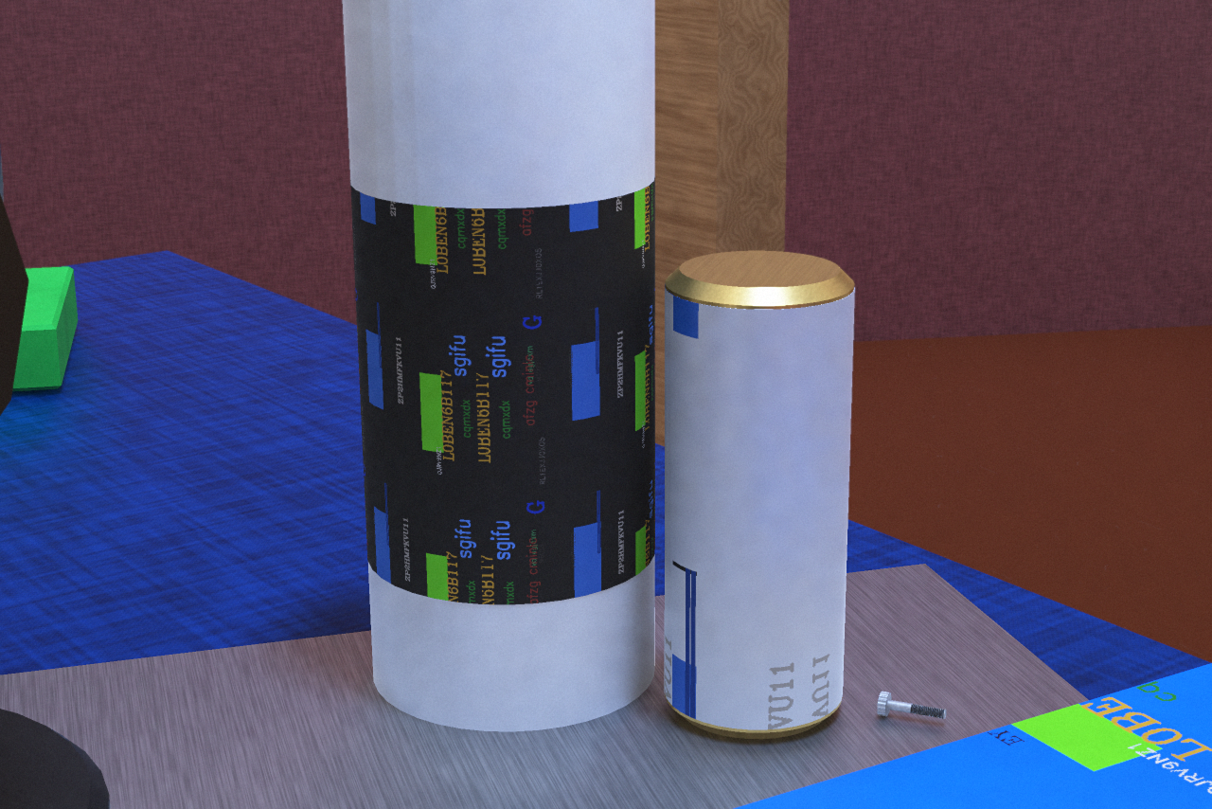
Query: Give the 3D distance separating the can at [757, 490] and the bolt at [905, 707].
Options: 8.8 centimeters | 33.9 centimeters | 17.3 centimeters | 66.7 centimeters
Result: 8.8 centimeters
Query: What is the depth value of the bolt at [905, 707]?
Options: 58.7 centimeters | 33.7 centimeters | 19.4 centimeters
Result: 58.7 centimeters
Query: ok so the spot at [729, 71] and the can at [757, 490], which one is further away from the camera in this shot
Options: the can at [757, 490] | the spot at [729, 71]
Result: the spot at [729, 71]
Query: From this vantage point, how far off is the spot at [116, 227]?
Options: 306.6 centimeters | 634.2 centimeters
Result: 306.6 centimeters
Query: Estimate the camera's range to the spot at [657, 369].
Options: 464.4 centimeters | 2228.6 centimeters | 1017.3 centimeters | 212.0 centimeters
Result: 212.0 centimeters
